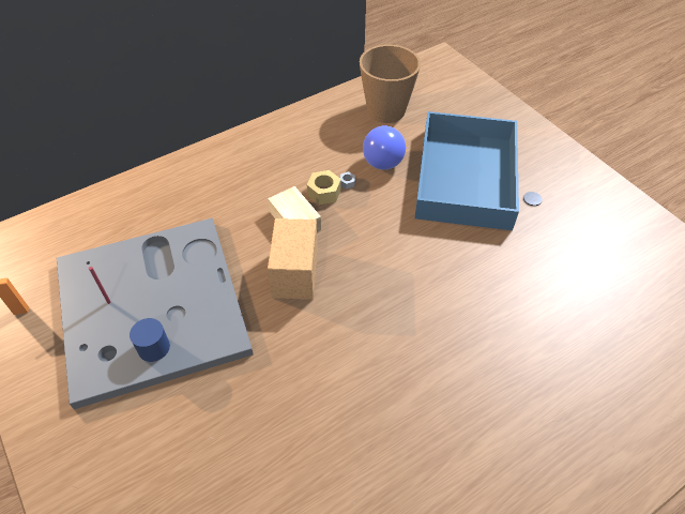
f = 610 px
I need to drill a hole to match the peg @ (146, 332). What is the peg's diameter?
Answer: 1.3 in.
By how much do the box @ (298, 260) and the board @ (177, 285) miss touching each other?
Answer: 1.5 in.
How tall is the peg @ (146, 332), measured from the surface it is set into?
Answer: 1.2 in.
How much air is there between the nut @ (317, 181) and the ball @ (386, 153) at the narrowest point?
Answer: 1.8 in.
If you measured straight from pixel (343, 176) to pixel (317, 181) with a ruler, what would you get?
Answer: 1.4 in.
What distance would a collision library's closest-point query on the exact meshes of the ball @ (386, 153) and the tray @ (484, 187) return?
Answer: 0.9 in.
